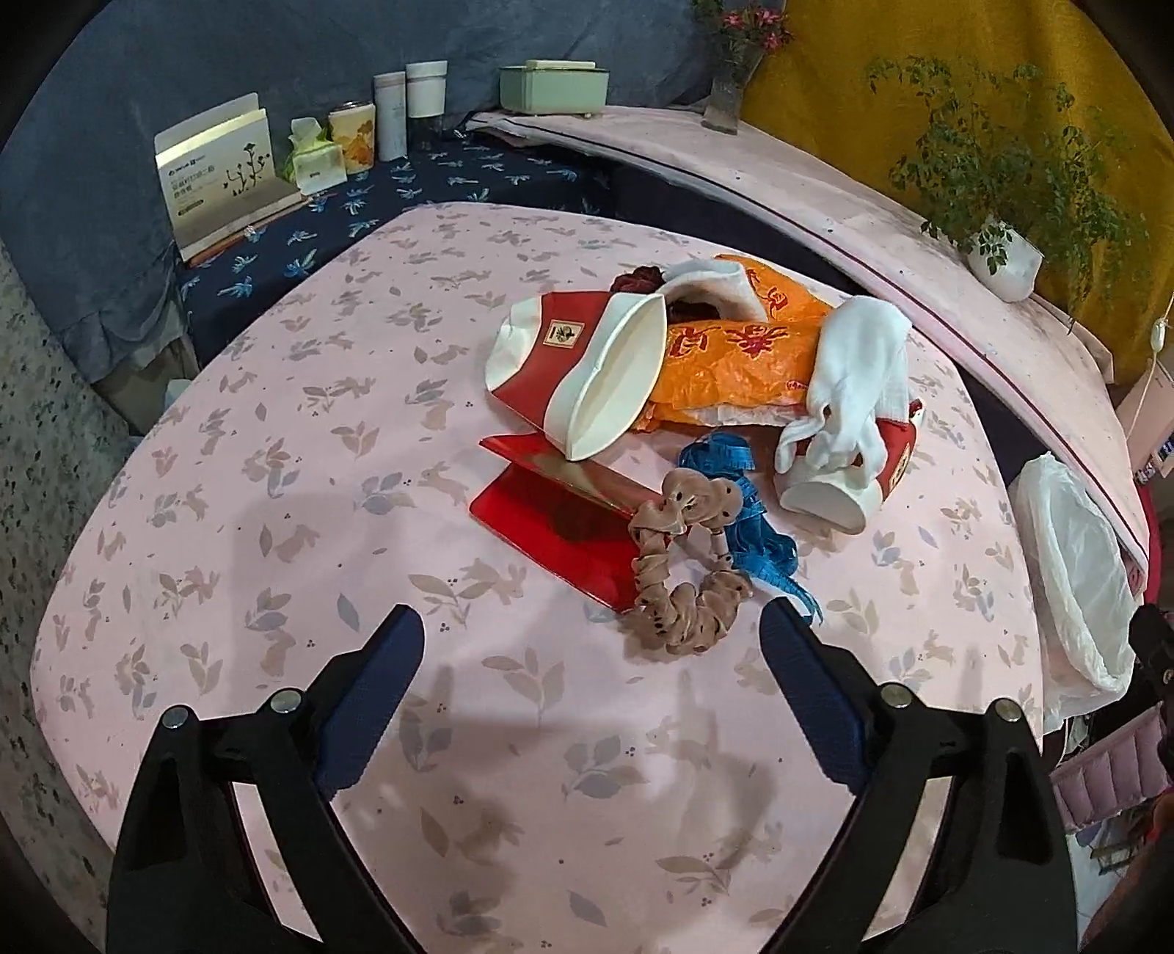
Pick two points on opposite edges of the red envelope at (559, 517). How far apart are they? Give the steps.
Physical span ~ 5.2 cm
Edge pixels: (536, 562), (590, 460)
Apparent span = sqrt((590 - 536)**2 + (562 - 460)**2) = 115 px
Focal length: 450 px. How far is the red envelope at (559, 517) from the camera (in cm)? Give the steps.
Distance from the camera = focal length * physical span / apparent span = 450 * 5.2 / 115 = 20.3 cm
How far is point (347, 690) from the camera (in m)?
0.07
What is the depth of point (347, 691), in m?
0.07
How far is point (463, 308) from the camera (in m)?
0.31
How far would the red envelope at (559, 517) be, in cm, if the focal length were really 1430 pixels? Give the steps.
Distance from the camera = focal length * physical span / apparent span = 1430 * 5.2 / 115 = 64.7 cm
